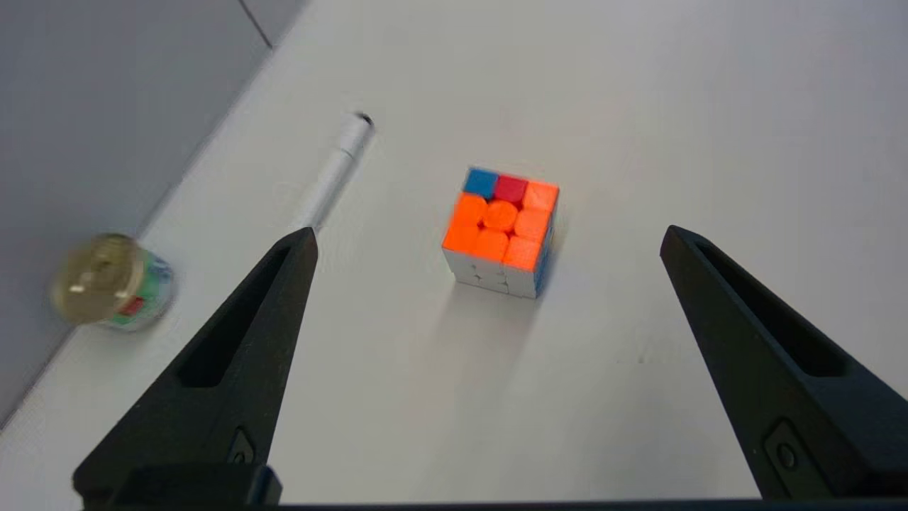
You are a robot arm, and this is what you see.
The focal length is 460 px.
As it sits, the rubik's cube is 56 mm tall.
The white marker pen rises 15 mm from the tabletop.
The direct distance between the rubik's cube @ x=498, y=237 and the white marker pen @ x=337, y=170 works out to 157 mm.
